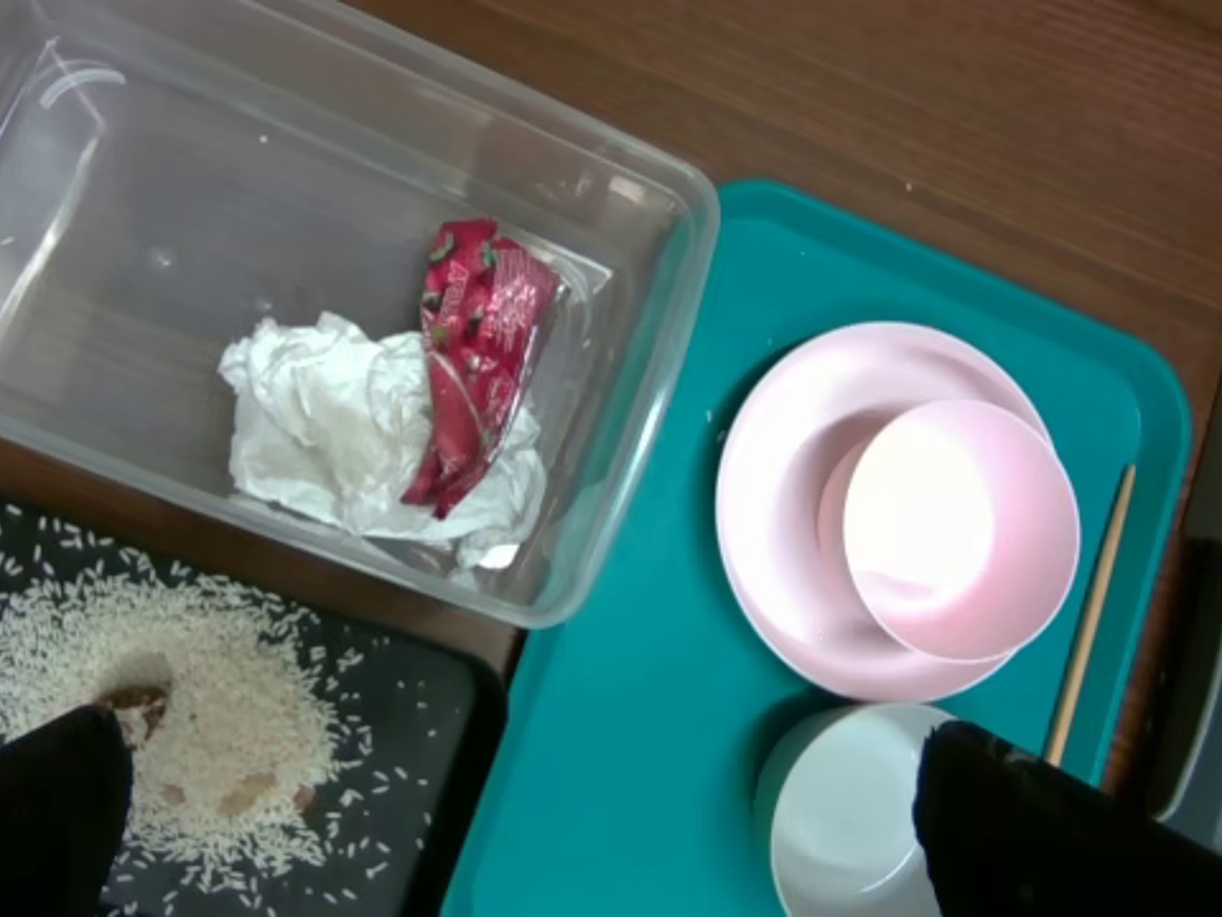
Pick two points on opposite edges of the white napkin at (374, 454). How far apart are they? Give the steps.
True span ≈ 8.9 cm
Opposite edges: (351, 530), (411, 333)
Apparent span = √((411 − 351)² + (530 − 333)²) = 206 px
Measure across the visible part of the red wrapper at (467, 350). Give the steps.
True span ≈ 12.0 cm
Opposite edges: (420, 502), (503, 240)
Apparent span = √((503 − 420)² + (502 − 240)²) = 275 px
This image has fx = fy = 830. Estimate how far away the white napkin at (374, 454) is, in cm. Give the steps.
Distance from the camera = focal length × true span ÷ apparent span = 830 × 8.9 ÷ 206 = 35.9 cm
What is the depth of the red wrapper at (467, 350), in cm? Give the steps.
Distance from the camera = focal length × true span ÷ apparent span = 830 × 12.0 ÷ 275 = 36.2 cm
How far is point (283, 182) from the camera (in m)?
0.39
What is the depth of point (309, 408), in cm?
33.9
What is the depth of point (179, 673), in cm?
36.6
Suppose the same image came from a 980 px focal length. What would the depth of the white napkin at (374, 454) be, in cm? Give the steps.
Distance from the camera = focal length × true span ÷ apparent span = 980 × 8.9 ÷ 206 = 42.3 cm
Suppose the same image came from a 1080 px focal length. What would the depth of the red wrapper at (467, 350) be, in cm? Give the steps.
Distance from the camera = focal length × true span ÷ apparent span = 1080 × 12.0 ÷ 275 = 47.1 cm
